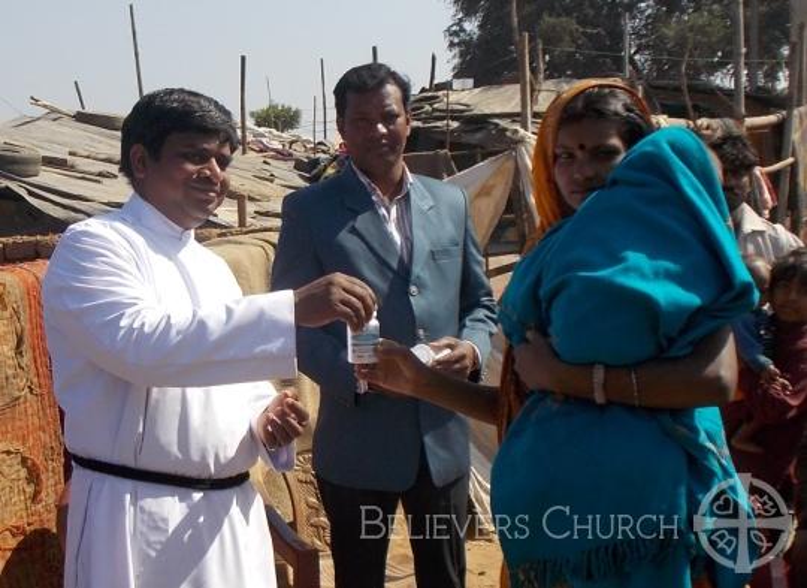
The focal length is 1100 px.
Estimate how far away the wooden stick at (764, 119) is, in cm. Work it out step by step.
Edge pixels: (743, 125), (785, 117)
Real span ≈ 36.3 cm
Apparent span = √((785 − 743)² + (125 − 117)²) = 43 px
Depth = focal length × real span / apparent span = 1100 × 36.3 / 43 = 928.6 cm
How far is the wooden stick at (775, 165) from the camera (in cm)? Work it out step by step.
Edge pixels: (755, 171), (796, 158)
Real span ≈ 34.2 cm
Apparent span = √((796 − 755)² + (171 − 158)²) = 43 px
Depth = focal length × real span / apparent span = 1100 × 34.2 / 43 = 874.9 cm
